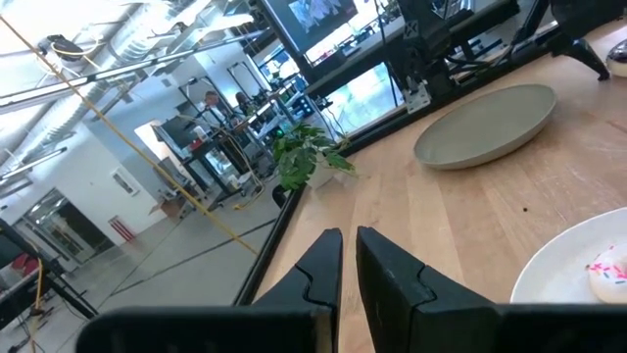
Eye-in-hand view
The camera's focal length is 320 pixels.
The horizontal and vertical correction to target the pink-white sprinkled donut is 180 millimetres right and 67 millimetres down.
Per the wrist feed, pointing the jaws at the white plate @ (552, 282) needs a move down.
Measured sideways from the fingers, the position of the white plate @ (552, 282) is 160 millimetres right.
The white plate @ (552, 282) lies ahead of the gripper tips, along the gripper axis, by 92 millimetres.
The along-axis distance from the fingertips to the pink-white sprinkled donut works out to 77 millimetres.
